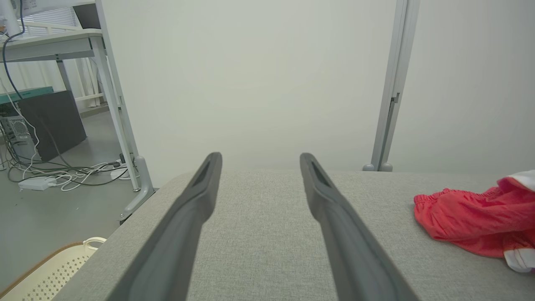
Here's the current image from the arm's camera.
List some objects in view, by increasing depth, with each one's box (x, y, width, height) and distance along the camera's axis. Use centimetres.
black monitor: [108, 153, 114, 148], 5.4 cm
black monitor: [300, 153, 118, 148], 5.4 cm
black computer tower: [18, 91, 69, 70], 142.4 cm

